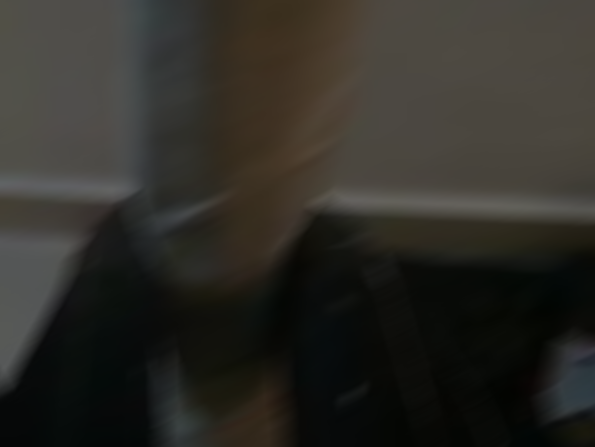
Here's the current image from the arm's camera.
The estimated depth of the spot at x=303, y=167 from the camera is 7.5 cm.
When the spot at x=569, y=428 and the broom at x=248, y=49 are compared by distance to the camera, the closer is the broom at x=248, y=49.
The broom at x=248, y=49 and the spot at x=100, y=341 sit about 2.6 cm from each other.
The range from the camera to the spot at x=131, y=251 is 7.8 cm.
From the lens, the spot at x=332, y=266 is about 7.8 cm away.
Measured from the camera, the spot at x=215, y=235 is 7.6 cm away.
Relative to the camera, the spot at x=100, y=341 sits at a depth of 6.9 cm.
